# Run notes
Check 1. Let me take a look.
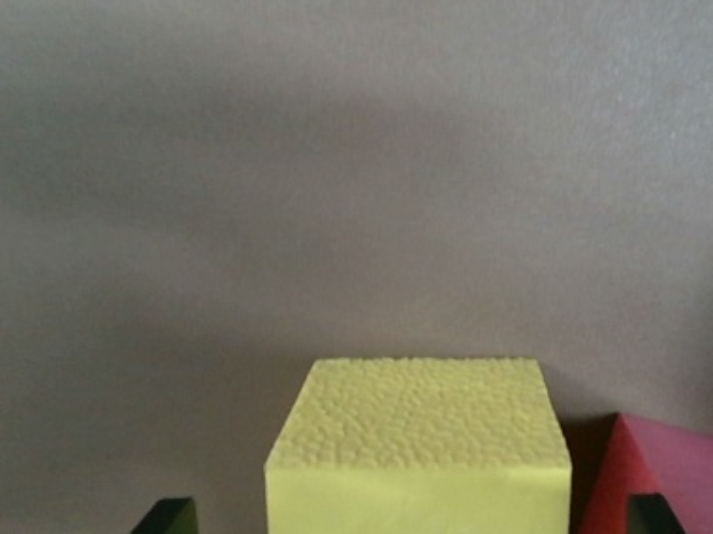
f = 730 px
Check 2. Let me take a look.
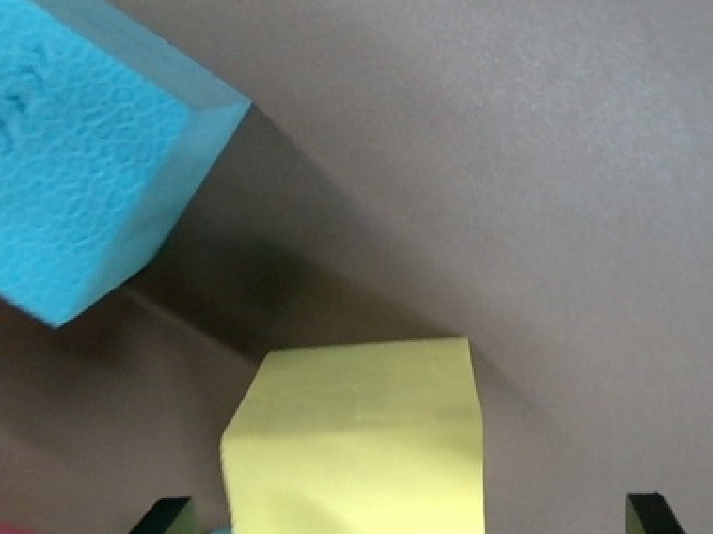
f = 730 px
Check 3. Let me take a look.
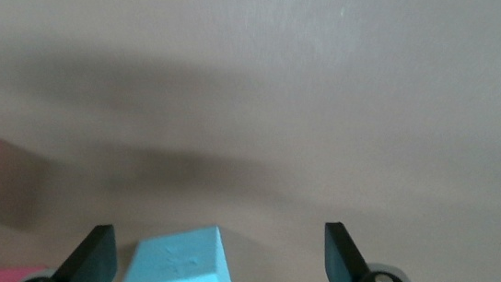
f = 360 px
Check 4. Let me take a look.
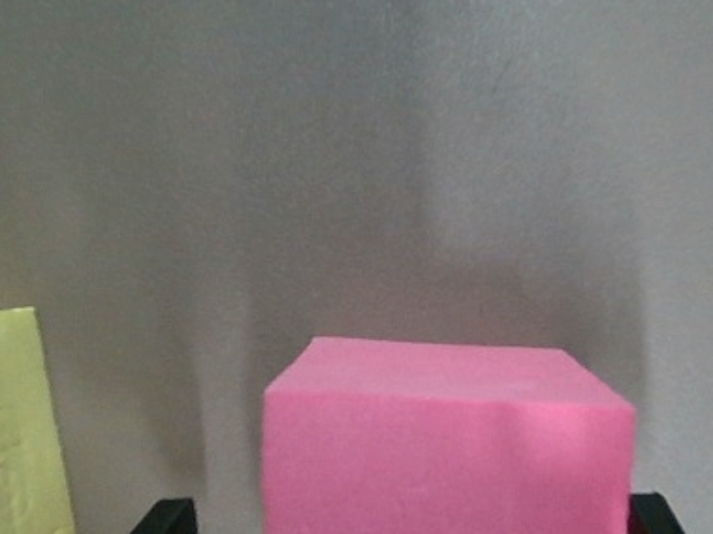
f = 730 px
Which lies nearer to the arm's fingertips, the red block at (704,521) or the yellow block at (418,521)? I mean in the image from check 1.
The yellow block
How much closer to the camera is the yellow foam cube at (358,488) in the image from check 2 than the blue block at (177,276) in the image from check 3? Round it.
2 inches
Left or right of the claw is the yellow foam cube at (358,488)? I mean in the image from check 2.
Left
